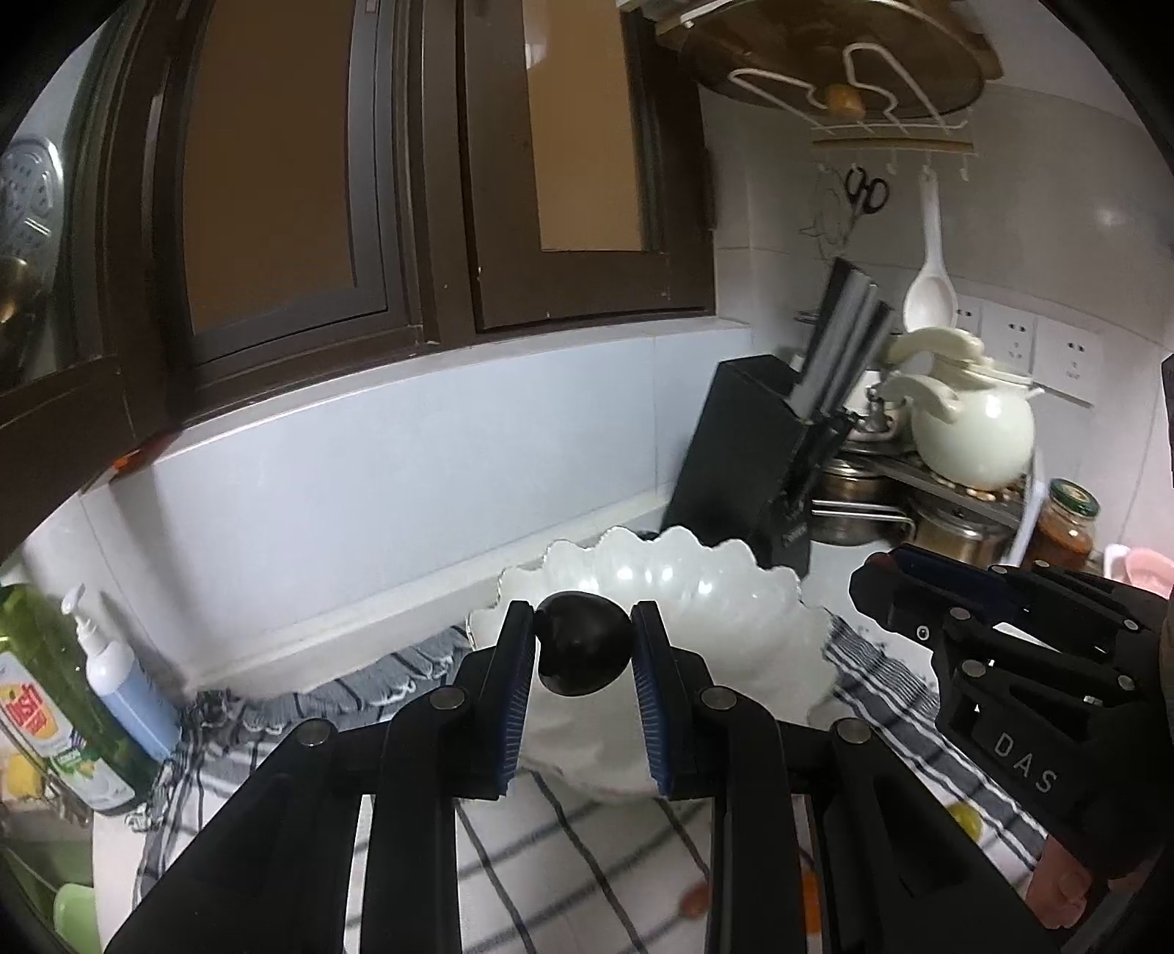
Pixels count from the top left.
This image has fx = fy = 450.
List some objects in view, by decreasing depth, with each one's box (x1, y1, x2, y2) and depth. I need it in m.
- stainless steel pot: [810, 459, 915, 546]; 0.458 m
- black knife block: [662, 354, 810, 577]; 0.383 m
- black scissors: [844, 164, 889, 236]; 0.378 m
- white scalloped bowl: [468, 527, 835, 800]; 0.368 m
- white ladle: [903, 167, 958, 332]; 0.365 m
- kitchen knife: [785, 411, 858, 503]; 0.325 m
- kitchen knife: [817, 283, 879, 417]; 0.322 m
- kitchen knife: [788, 260, 872, 421]; 0.299 m
- kitchen knife: [825, 299, 895, 413]; 0.293 m
- kitchen knife: [800, 258, 853, 379]; 0.249 m

